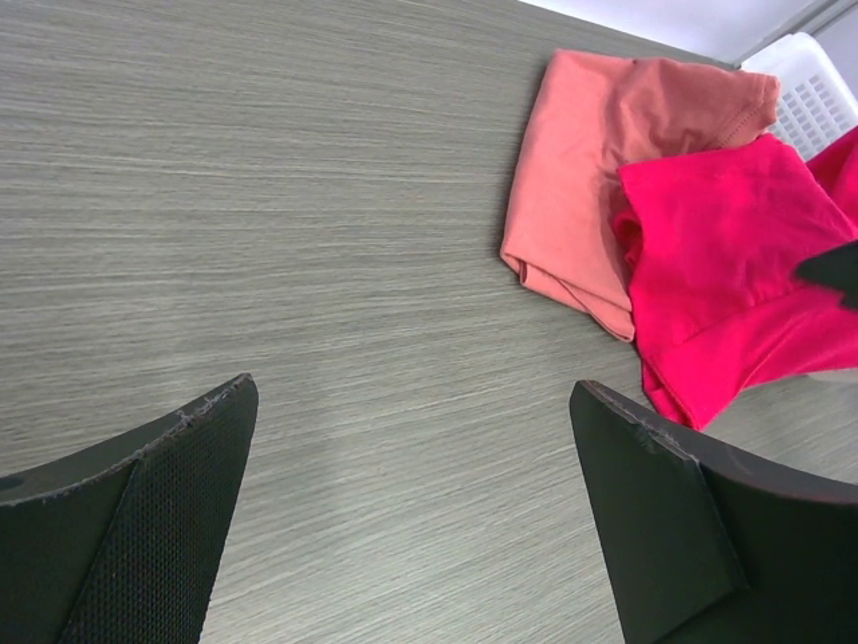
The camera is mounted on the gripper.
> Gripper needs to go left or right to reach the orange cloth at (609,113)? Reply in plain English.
Right.
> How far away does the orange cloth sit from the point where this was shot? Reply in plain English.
I'd estimate 47.3 cm.
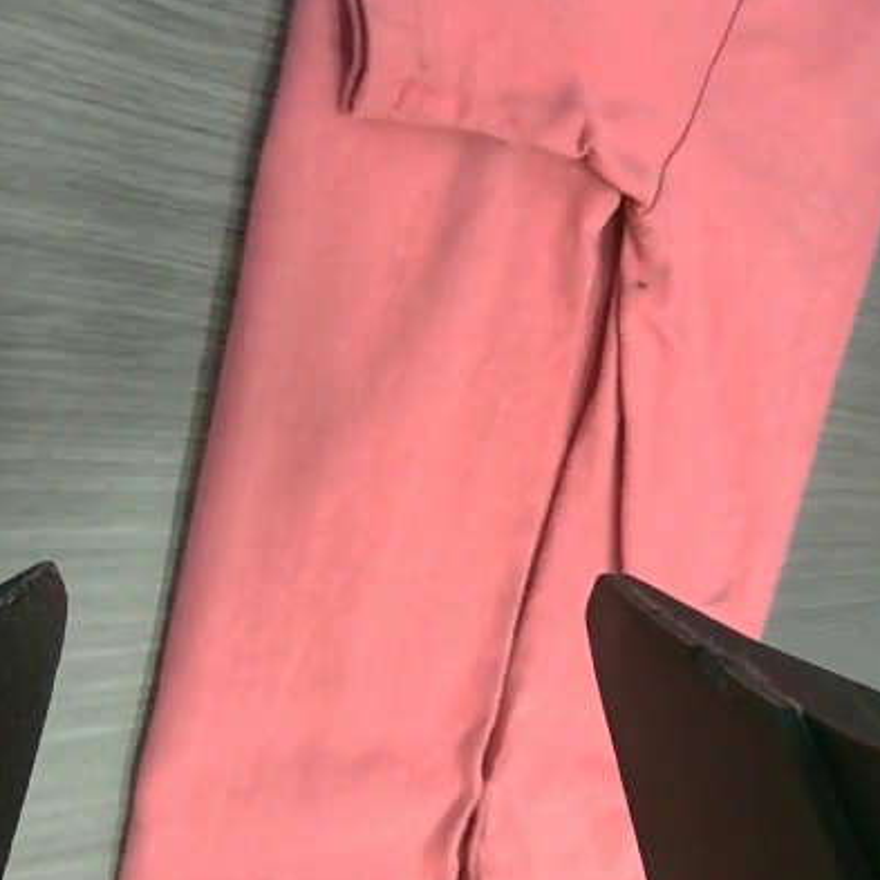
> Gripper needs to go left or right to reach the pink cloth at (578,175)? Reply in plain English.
Right.
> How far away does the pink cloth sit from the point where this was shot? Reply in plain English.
I'd estimate 24.8 cm.
